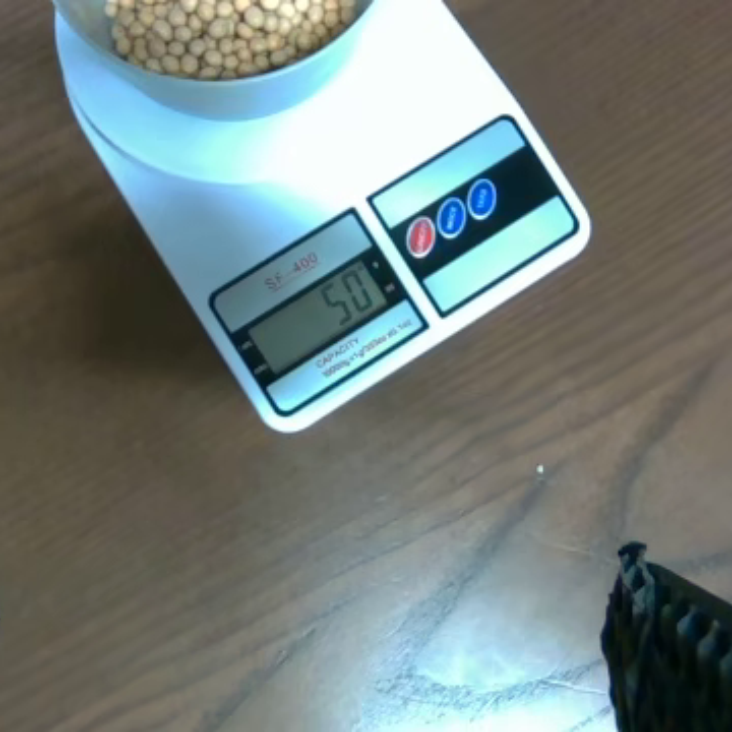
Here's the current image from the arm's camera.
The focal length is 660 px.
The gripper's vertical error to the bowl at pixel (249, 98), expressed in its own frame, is 5.6 centimetres up.
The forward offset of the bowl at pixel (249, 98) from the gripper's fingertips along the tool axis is 16.1 centimetres.
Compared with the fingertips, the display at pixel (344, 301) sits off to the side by 1.7 centimetres to the right.
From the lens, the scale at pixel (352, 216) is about 25.6 centimetres away.
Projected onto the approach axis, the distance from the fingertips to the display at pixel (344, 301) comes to 16.9 centimetres.
